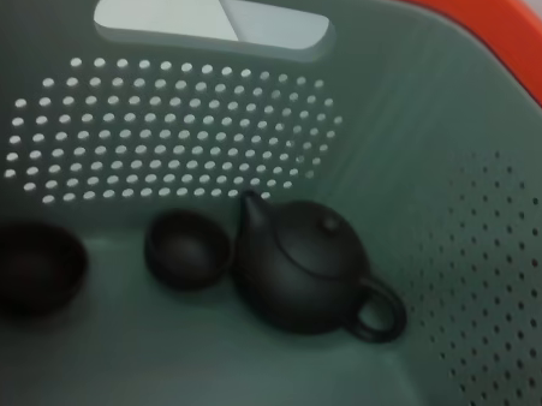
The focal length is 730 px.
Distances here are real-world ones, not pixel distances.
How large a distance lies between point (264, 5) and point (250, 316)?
168 millimetres

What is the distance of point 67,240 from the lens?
371 millimetres

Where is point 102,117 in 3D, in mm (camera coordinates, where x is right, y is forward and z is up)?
(-78, 345, 40)

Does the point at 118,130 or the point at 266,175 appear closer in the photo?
the point at 118,130

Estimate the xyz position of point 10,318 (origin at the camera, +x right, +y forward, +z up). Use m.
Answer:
(-0.124, 0.353, -0.055)

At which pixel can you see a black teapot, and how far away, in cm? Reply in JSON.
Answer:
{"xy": [307, 268], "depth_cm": 38.2}

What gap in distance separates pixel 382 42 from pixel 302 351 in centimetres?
17.1

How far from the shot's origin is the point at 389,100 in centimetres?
38.6

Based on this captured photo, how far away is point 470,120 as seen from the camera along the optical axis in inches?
14.19

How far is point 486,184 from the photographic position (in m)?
0.36

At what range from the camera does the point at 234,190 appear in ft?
1.36

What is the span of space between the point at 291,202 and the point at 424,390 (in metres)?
0.13

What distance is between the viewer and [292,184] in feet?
1.40

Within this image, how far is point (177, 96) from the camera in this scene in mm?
353

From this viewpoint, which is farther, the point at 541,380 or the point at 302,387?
the point at 302,387

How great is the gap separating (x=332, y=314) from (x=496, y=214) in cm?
10.2

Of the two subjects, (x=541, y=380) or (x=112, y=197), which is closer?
(x=541, y=380)

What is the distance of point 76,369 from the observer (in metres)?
0.35
